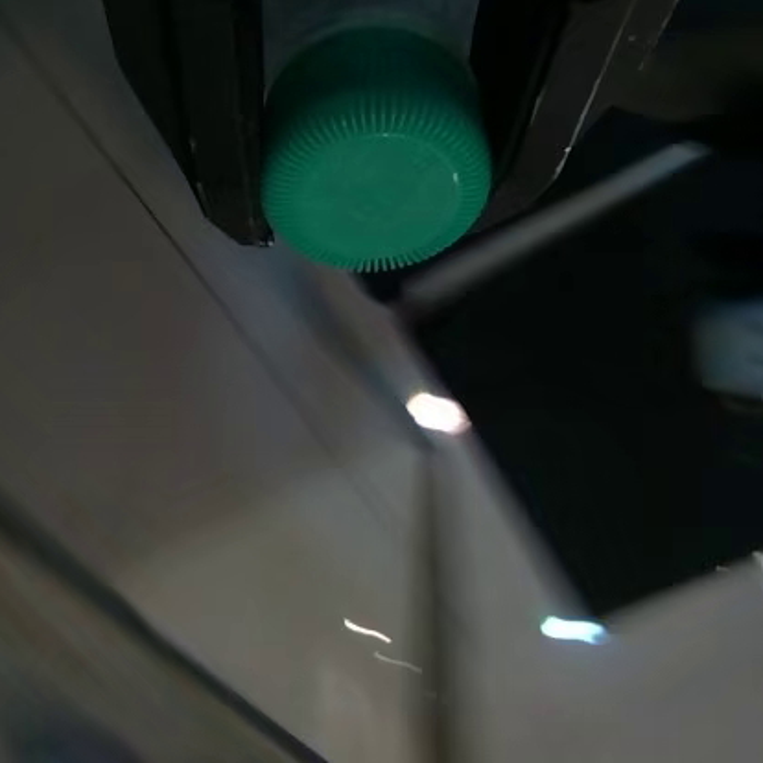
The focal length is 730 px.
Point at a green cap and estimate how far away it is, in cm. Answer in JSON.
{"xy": [376, 150], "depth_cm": 7.4}
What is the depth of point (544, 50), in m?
0.068
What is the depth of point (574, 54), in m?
0.068
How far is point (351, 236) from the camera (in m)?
0.084
